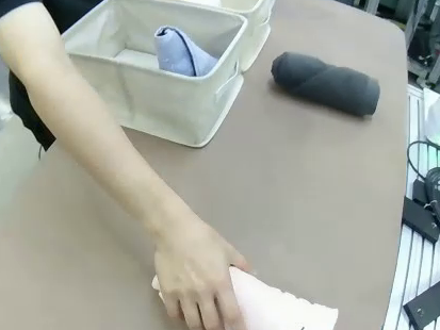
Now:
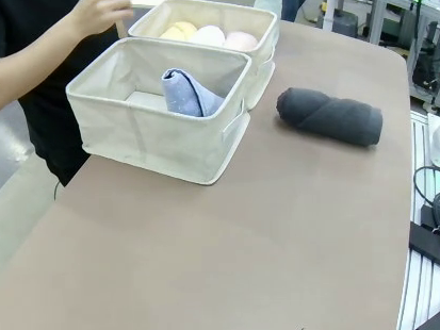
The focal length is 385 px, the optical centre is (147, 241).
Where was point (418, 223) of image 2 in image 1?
[410, 197]
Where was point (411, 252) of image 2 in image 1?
[403, 227]
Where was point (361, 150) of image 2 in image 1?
[356, 119]
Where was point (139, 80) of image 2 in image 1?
[129, 38]
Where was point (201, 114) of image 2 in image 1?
[194, 74]
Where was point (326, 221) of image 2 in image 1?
[319, 190]
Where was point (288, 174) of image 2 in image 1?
[281, 139]
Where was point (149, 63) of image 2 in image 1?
[141, 20]
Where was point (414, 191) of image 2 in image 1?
[408, 164]
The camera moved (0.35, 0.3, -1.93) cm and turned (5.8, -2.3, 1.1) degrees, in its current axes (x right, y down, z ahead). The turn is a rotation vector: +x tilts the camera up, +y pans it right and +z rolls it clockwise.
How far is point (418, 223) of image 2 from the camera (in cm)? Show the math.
In image 1: (410, 197)
Lens distortion: too large to triangulate
Depth ≈ 71.7 cm
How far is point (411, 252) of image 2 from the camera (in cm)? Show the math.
In image 1: (403, 227)
Lens distortion: too large to triangulate
Depth ≈ 68.1 cm
